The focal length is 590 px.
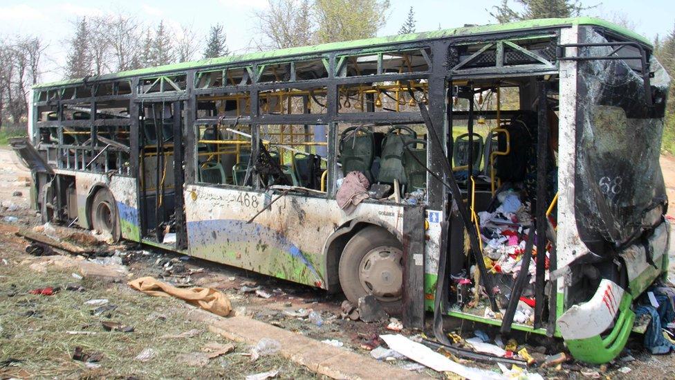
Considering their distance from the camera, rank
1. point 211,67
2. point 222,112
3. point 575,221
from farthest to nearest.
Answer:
point 222,112, point 211,67, point 575,221

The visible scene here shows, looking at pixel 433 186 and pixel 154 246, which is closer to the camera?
pixel 433 186

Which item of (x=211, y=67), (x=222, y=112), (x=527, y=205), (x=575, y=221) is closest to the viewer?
(x=575, y=221)

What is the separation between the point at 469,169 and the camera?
6.09m

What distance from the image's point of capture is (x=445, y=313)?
5379 mm

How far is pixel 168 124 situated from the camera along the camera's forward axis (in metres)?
9.48

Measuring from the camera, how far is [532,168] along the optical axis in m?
6.59

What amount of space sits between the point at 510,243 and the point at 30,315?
4473mm

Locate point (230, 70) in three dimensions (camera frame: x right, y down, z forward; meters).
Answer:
(-1.34, -1.49, 7.45)

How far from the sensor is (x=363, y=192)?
19.6 ft

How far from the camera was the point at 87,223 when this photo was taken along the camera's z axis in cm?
1039

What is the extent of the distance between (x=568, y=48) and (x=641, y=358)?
272 cm

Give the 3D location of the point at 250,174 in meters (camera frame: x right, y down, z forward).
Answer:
(-1.06, -0.18, 7.21)

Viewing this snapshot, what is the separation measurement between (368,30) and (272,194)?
22163 millimetres

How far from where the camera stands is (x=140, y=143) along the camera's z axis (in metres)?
9.04

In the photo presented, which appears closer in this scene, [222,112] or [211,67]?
[211,67]

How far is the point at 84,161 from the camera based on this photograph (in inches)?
408

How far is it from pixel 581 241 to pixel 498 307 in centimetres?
95

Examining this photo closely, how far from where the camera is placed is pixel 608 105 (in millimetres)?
4773

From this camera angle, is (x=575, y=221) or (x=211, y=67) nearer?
(x=575, y=221)

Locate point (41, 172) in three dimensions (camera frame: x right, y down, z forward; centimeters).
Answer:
(-572, -33, 1147)

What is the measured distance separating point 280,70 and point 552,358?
14.7 ft

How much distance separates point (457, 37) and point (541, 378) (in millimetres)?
2897
